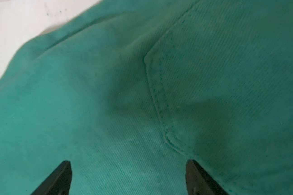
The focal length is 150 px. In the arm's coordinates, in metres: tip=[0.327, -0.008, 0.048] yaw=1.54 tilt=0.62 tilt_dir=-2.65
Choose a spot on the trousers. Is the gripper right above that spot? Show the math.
Trousers: pixel (93, 91)
Going straight down, the gripper lands at: (138, 150)
Gap right in the image ≈ -0.039 m
Gap up in the image ≈ 0.045 m
Image right, in the arm's axes = (cos(yaw), sin(yaw)) = (cos(1.54), sin(1.54)) = (0.031, 1.000)
Image up, in the arm's axes = (-sin(yaw), cos(yaw)) = (-1.000, 0.031)
Move = gap right · image right + gap up · image up = -0.039 · (0.031, 1.000) + 0.045 · (-1.000, 0.031) = (-0.046, -0.038) m
New position = tip + move = (0.327, -0.008) + (-0.046, -0.038) = (0.281, -0.046) m
Distance to move = √((-0.046)² + (-0.038)²) = 0.060 m
Lined up (within 0.02 m)? 0.060 ≥ 0.02, so no
